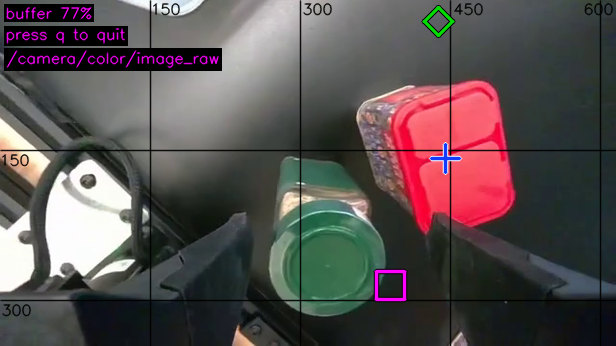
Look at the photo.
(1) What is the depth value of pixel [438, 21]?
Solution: 20.4 centimeters
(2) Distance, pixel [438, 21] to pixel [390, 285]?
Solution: 19.8 centimeters
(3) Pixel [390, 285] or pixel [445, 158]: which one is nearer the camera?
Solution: pixel [445, 158]
